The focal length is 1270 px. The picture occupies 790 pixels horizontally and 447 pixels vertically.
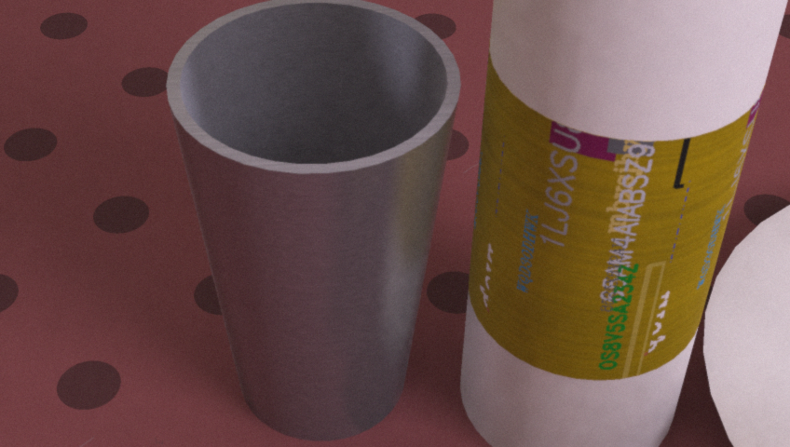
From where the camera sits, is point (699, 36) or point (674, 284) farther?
point (674, 284)

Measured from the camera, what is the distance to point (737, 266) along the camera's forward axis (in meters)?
0.368

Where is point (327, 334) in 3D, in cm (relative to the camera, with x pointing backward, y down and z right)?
(-30.7, 2.7, -1.6)

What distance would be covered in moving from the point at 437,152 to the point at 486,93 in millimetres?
17

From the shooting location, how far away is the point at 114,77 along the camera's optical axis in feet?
1.502

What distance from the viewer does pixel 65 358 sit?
36.2 centimetres

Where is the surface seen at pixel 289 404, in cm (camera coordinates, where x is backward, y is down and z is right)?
(-33.1, 4.7, -2.7)

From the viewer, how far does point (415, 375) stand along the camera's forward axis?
360 mm

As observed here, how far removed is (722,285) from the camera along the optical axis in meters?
0.363

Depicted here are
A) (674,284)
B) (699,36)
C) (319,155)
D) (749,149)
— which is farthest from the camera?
(749,149)

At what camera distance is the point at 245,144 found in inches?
12.82

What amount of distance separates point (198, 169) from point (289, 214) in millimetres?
23

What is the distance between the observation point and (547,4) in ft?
0.810

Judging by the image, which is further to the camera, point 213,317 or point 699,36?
point 213,317

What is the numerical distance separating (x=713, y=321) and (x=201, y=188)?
152mm

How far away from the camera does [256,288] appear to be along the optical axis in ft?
0.978

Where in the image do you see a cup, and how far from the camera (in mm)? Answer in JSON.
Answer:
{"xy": [316, 228], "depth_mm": 277}
